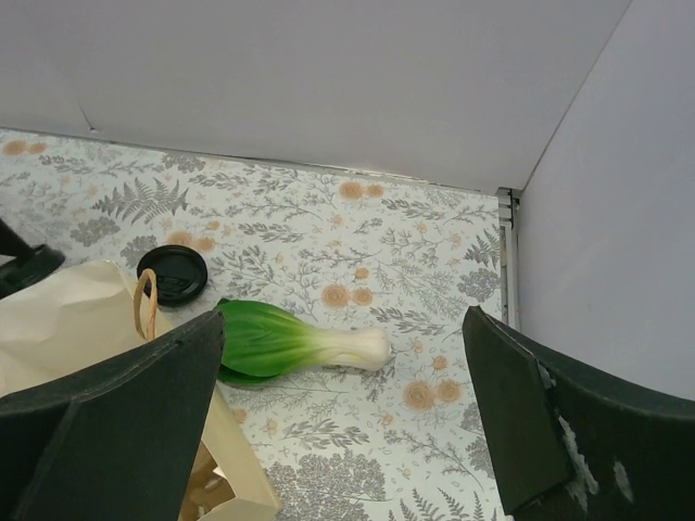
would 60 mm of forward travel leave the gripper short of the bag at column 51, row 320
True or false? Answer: True.
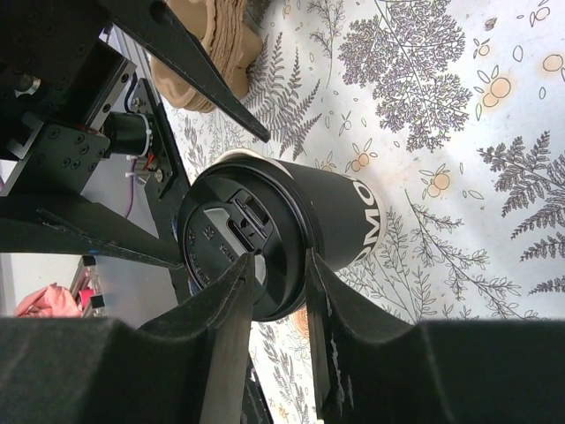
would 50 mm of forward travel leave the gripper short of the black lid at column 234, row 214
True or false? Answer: False.
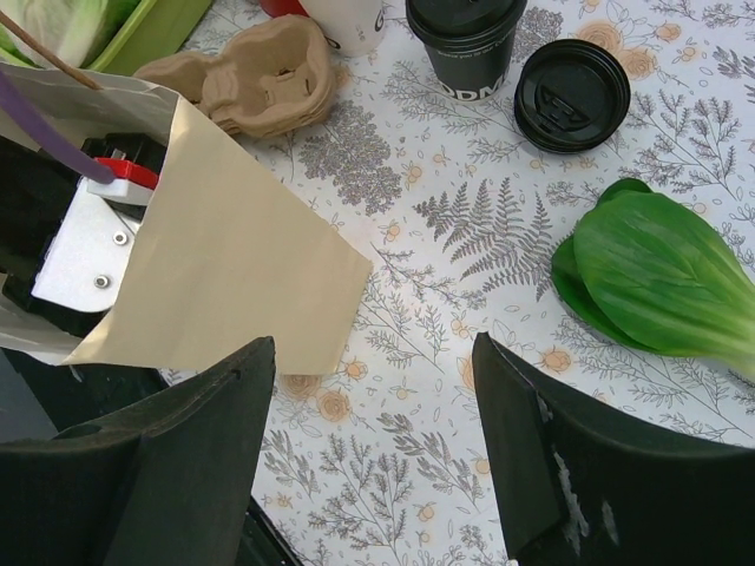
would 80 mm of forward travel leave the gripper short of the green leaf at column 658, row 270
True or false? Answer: True.
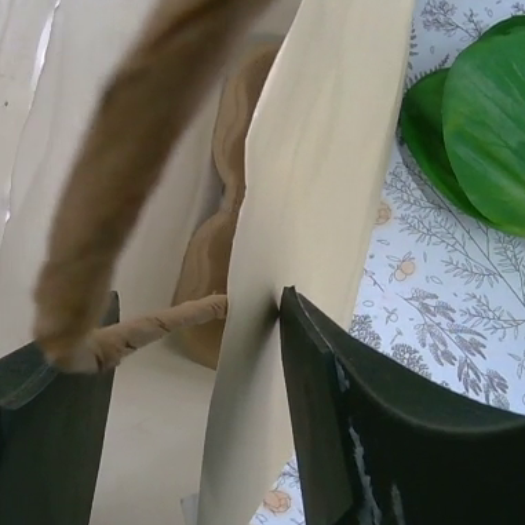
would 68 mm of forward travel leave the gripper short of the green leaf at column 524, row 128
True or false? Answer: True.
